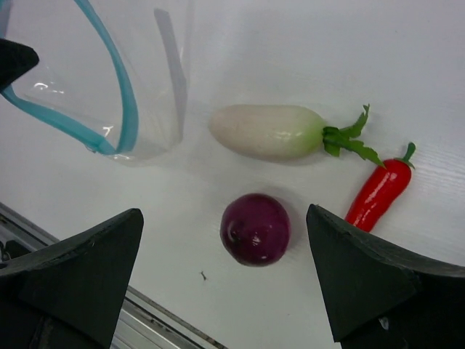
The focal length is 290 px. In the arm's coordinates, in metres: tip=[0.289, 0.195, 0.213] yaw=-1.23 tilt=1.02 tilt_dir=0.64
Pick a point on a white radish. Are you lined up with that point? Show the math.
White radish: at (269, 131)
Where the gripper would land, going straight down: (303, 205)
Offset right in the picture: about -0.019 m
Offset up in the picture: about 0.074 m
Picture right, in the arm's axes = (cos(yaw), sin(yaw)) = (cos(-1.23), sin(-1.23)) = (0.334, -0.942)
Picture up, in the arm's axes = (-sin(yaw), cos(yaw)) = (0.942, 0.334)
Move = offset right * picture right + offset up * picture up = -0.019 * (0.334, -0.942) + 0.074 * (0.942, 0.334) = (0.063, 0.043) m
Goal = tip + move = (0.289, 0.195) + (0.063, 0.043) = (0.352, 0.238) m
Length of the move = sqrt(0.063^2 + 0.043^2) = 0.076 m
Lined up (within 0.02 m)? 0.076 >= 0.02, so no
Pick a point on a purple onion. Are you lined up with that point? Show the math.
Purple onion: at (254, 229)
Where the gripper would land, going straight down: (303, 205)
Offset right in the picture: about -0.035 m
Offset up in the picture: about -0.021 m
Picture right, in the arm's axes = (cos(yaw), sin(yaw)) = (cos(-1.23), sin(-1.23)) = (0.334, -0.942)
Picture up, in the arm's axes = (-sin(yaw), cos(yaw)) = (0.942, 0.334)
Move = offset right * picture right + offset up * picture up = -0.035 * (0.334, -0.942) + (-0.021) * (0.942, 0.334) = (-0.031, 0.026) m
Goal = tip + move = (0.289, 0.195) + (-0.031, 0.026) = (0.258, 0.221) m
Length of the move = sqrt((-0.031)^2 + 0.026^2) = 0.040 m
Lined up (within 0.02 m)? 0.040 >= 0.02, so no
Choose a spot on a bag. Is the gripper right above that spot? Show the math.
Bag: at (146, 81)
Where the gripper would land, going straight down: (303, 205)
Offset right in the picture: about -0.217 m
Offset up in the picture: about 0.180 m
Picture right, in the arm's axes = (cos(yaw), sin(yaw)) = (cos(-1.23), sin(-1.23)) = (0.334, -0.942)
Picture up, in the arm's axes = (-sin(yaw), cos(yaw)) = (0.942, 0.334)
Move = offset right * picture right + offset up * picture up = -0.217 * (0.334, -0.942) + 0.180 * (0.942, 0.334) = (0.097, 0.265) m
Goal = tip + move = (0.289, 0.195) + (0.097, 0.265) = (0.386, 0.460) m
Length of the move = sqrt(0.097^2 + 0.265^2) = 0.282 m
Lined up (within 0.02 m)? 0.282 >= 0.02, so no
